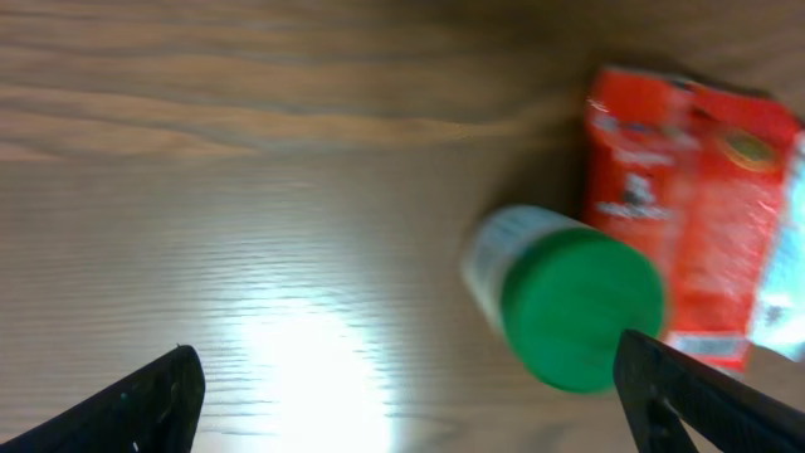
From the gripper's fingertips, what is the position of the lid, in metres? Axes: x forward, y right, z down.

(0.068, 0.074, -0.010)

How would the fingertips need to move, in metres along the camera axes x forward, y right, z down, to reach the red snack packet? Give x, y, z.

(0.120, 0.157, -0.080)

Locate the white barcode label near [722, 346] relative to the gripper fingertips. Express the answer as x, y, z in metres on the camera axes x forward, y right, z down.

(0.137, 0.186, 0.035)

